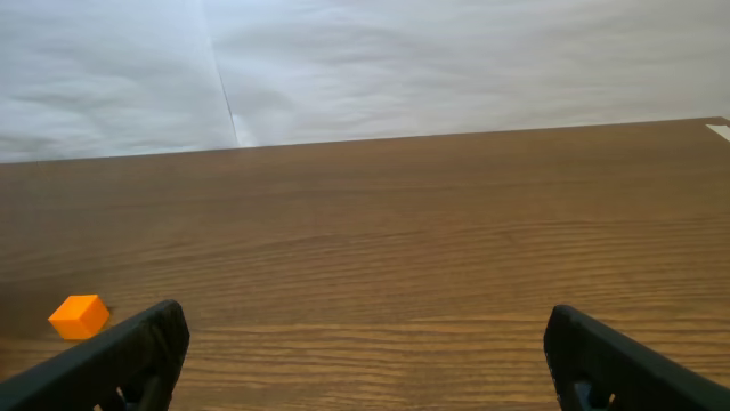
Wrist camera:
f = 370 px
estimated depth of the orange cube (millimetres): 308
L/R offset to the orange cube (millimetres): 240 left
